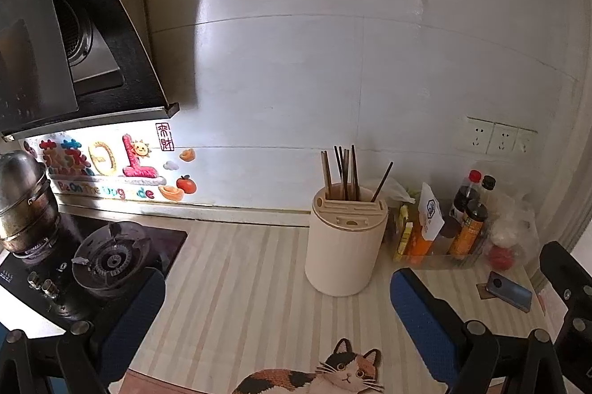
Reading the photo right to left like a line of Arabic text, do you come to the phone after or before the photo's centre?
before
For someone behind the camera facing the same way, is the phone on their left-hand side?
no
